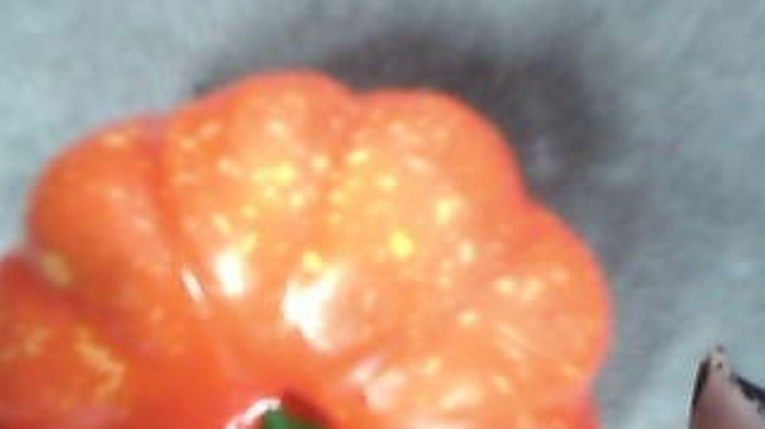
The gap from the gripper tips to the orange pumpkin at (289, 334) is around 0.8 in.
